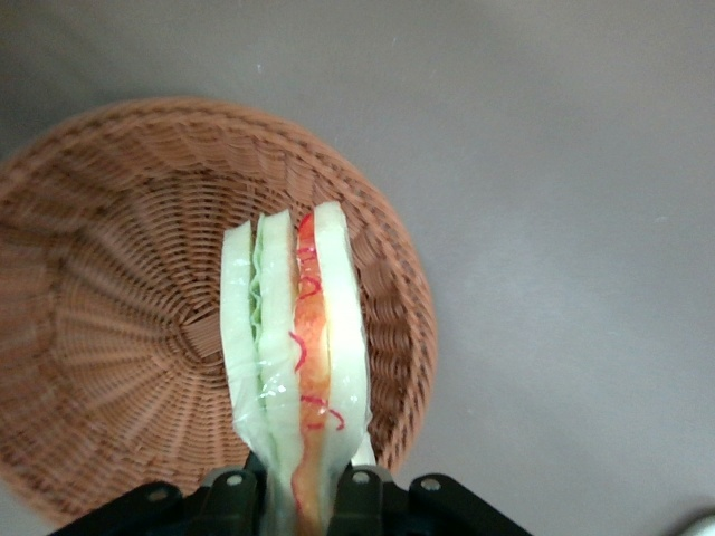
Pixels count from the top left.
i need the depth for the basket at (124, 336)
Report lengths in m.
The camera is 0.289 metres from the basket at (124, 336).
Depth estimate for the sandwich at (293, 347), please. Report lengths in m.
Estimated at 0.132 metres.
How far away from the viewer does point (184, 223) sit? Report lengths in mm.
It's about 280 millimetres away.
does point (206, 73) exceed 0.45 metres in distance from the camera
No.
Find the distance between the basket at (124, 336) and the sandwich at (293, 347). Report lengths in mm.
I get 210 millimetres.
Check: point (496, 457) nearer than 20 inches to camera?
Yes.
